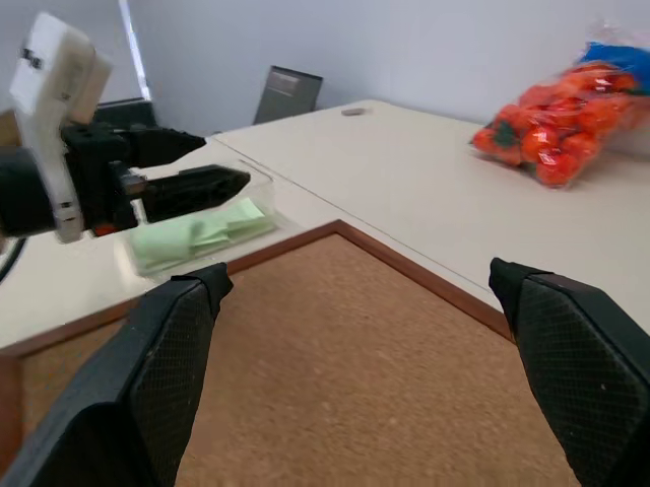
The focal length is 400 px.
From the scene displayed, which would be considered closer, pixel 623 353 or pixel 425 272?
pixel 623 353

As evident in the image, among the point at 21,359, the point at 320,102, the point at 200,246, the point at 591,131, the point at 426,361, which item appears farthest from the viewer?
the point at 320,102

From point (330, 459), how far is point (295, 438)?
0.069 feet

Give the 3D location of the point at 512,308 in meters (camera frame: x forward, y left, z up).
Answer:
(0.093, -0.046, -0.015)

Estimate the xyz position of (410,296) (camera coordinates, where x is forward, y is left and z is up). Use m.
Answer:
(0.290, -0.068, -0.039)

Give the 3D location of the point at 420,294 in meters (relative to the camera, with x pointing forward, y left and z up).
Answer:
(0.291, -0.076, -0.038)

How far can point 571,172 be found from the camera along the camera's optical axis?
433mm

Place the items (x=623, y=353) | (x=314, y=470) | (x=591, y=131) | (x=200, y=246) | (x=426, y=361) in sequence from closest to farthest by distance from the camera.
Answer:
(x=623, y=353) → (x=314, y=470) → (x=426, y=361) → (x=200, y=246) → (x=591, y=131)

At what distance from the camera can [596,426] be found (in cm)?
6.4

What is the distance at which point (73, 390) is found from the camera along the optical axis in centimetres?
5.7

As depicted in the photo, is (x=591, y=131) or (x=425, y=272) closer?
(x=425, y=272)

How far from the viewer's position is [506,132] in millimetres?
496

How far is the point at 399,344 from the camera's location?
0.25 meters

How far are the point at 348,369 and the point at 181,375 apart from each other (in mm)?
176

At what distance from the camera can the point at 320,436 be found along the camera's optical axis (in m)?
0.20

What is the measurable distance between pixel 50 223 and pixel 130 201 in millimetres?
44

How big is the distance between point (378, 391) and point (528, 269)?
0.491 ft

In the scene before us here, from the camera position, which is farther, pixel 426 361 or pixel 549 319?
pixel 426 361

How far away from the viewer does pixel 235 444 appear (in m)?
0.20

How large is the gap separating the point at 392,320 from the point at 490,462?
105mm

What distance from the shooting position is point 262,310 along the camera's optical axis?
0.942 ft

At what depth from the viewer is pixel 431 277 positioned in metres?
0.31
